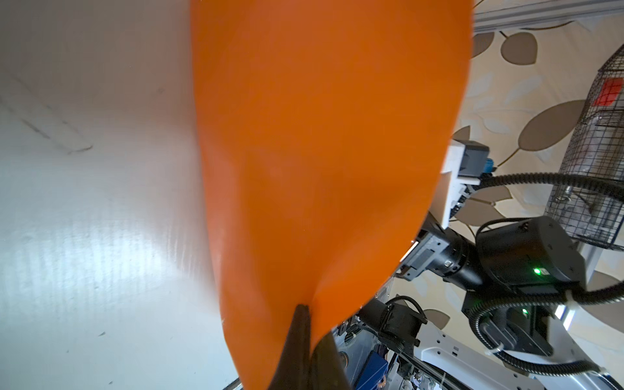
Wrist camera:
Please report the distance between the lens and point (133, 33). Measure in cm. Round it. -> 13 cm or so.
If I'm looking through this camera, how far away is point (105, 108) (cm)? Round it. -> Maybe 13 cm.
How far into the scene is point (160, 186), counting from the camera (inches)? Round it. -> The depth is 6 in.
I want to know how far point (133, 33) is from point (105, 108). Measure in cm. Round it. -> It's about 4 cm.
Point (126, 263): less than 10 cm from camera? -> No.
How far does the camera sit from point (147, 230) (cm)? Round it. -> 16 cm from the camera.
